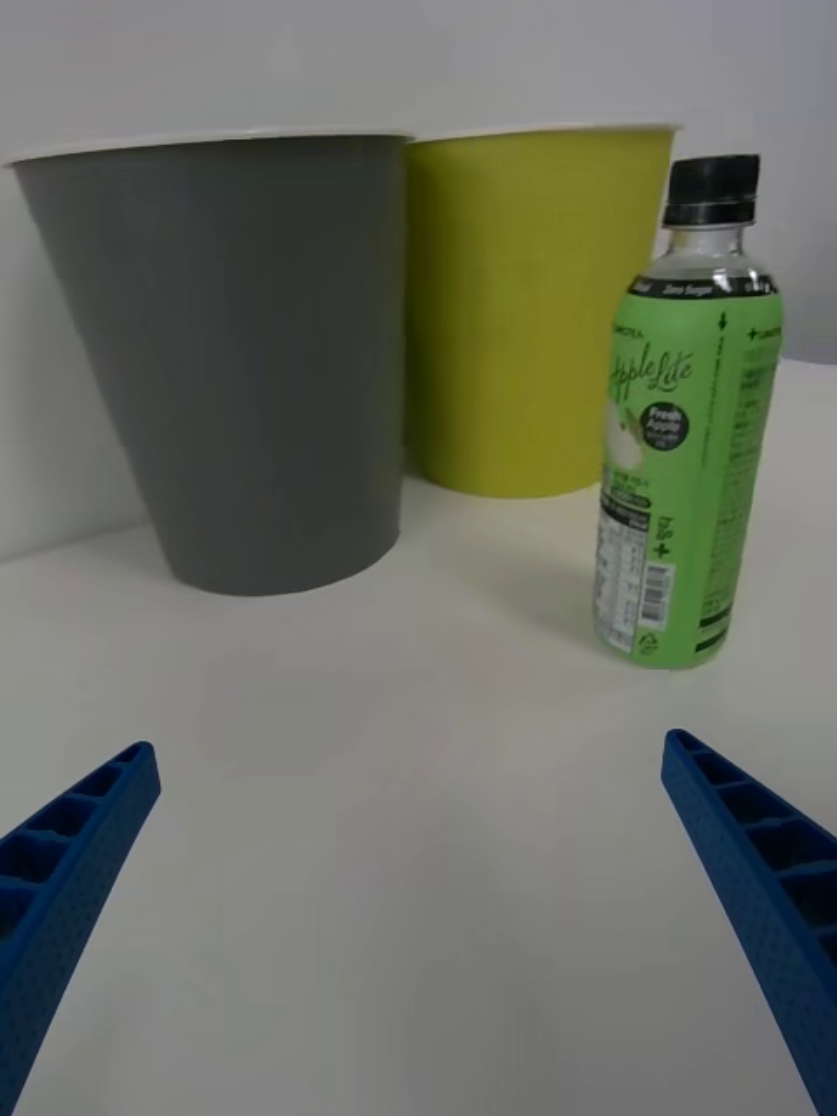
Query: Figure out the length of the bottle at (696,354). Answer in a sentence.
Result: I'd guess 20.6 centimeters.
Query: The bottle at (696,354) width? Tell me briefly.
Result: About 6.1 centimeters, judging by the image.
